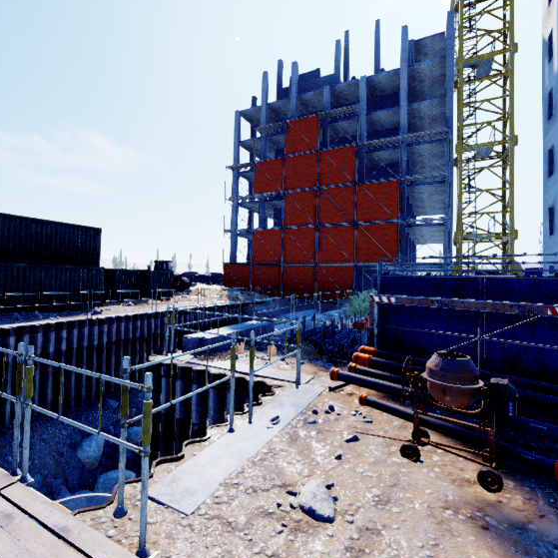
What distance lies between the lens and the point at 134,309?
1960 centimetres

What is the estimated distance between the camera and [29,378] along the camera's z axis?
332 centimetres

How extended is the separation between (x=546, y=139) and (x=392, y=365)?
1031 inches

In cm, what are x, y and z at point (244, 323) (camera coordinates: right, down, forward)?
(-130, 161, 1167)

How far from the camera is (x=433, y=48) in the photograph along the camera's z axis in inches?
1574

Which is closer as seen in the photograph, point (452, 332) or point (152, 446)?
point (452, 332)

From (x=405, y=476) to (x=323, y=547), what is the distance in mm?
1398

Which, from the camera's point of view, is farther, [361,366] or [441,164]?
[441,164]

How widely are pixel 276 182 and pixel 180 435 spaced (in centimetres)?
3164

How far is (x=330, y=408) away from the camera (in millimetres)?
5392

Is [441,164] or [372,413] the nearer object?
[372,413]

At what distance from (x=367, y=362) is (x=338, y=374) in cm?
77

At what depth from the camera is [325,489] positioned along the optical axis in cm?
324

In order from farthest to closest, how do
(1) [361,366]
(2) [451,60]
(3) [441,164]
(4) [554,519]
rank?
(3) [441,164], (2) [451,60], (1) [361,366], (4) [554,519]

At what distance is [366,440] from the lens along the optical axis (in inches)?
177

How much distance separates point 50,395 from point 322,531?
1504cm

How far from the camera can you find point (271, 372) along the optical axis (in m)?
7.48

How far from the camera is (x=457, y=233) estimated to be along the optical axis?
1836 centimetres

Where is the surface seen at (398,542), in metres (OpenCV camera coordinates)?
(1.00, 2.21, 2.82)

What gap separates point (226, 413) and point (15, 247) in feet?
54.1

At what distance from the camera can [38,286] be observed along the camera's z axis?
1622 cm

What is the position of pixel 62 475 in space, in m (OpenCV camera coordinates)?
(-8.36, 7.54, 12.23)

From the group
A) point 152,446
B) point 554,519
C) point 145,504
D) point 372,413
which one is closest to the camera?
point 145,504
